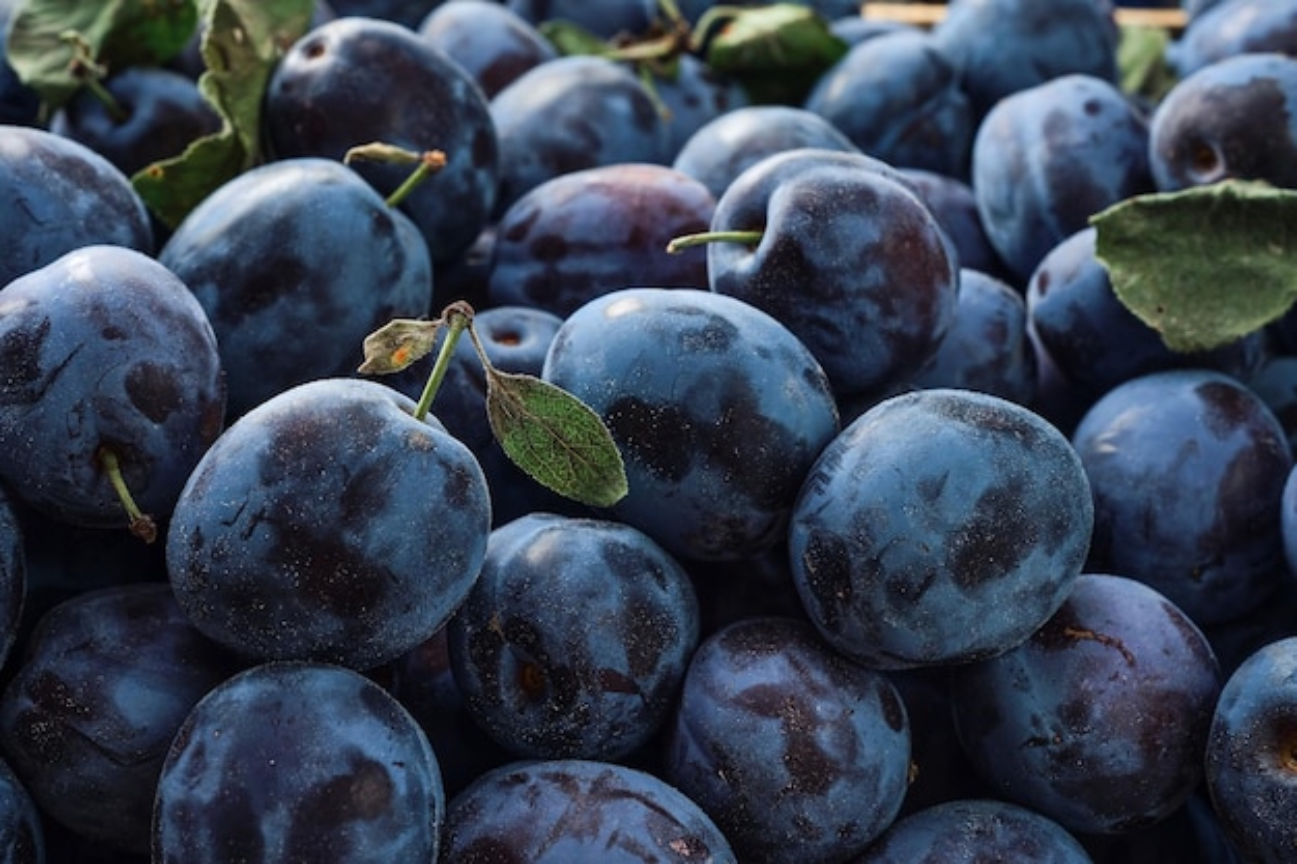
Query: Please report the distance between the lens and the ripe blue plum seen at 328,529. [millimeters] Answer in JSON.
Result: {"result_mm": 264}
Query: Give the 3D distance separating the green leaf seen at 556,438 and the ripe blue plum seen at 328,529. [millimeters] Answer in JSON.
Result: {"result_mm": 38}
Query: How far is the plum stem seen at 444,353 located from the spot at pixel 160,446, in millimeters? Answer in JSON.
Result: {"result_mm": 42}
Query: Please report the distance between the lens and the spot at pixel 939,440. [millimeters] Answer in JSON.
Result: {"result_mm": 283}
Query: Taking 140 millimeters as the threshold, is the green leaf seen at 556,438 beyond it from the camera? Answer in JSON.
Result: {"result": true}
